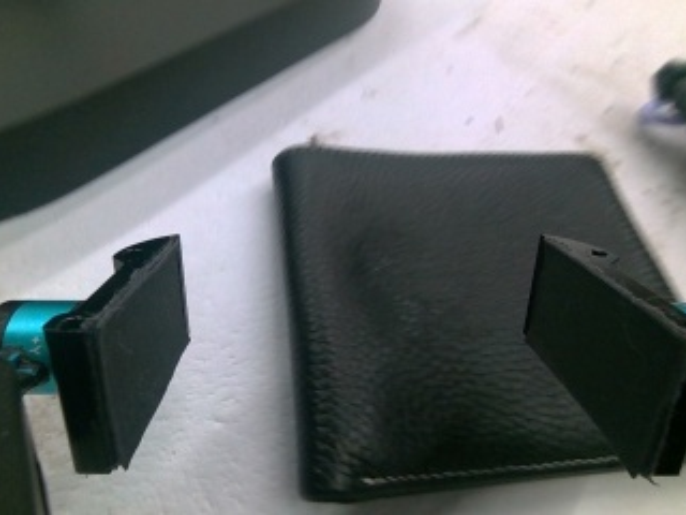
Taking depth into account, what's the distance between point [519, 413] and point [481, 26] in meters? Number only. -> 0.213
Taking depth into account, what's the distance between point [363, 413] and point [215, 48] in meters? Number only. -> 0.126
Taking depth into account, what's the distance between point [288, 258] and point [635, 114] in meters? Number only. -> 0.191
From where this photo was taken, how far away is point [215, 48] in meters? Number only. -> 0.154
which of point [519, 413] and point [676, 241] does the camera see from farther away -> point [676, 241]
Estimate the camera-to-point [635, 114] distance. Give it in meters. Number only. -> 0.222
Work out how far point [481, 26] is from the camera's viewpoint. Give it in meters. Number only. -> 0.249
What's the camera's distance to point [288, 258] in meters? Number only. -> 0.124
